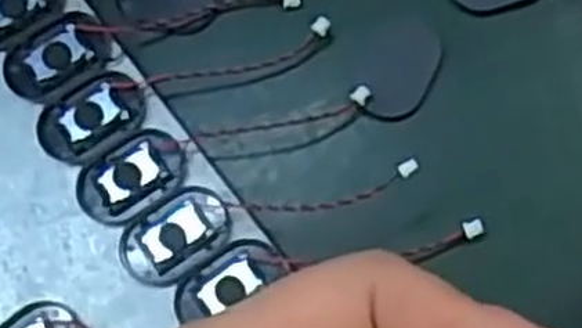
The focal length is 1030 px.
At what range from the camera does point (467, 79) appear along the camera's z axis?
10.79 inches

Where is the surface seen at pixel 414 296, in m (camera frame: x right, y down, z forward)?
(0.023, 0.025, 0.190)

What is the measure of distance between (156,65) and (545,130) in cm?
10.6

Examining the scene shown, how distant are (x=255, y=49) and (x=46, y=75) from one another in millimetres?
55

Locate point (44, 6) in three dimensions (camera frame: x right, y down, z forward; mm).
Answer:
(-66, -43, 288)

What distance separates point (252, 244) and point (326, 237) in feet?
0.065

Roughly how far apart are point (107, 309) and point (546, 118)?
0.407 feet

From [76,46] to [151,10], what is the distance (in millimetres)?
23

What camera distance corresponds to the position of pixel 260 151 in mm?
275

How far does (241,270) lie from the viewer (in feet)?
0.856

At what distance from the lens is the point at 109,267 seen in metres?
0.268

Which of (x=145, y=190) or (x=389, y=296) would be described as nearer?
(x=389, y=296)

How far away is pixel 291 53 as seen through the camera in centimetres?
28.2

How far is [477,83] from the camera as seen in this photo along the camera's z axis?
27.4 centimetres

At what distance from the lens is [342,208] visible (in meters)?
0.272

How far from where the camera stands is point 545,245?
26.3cm

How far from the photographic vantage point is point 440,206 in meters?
0.270

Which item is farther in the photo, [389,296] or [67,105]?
[67,105]

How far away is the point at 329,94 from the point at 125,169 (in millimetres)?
57

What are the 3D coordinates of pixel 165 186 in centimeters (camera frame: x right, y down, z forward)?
(-3.2, 0.6, 27.1)
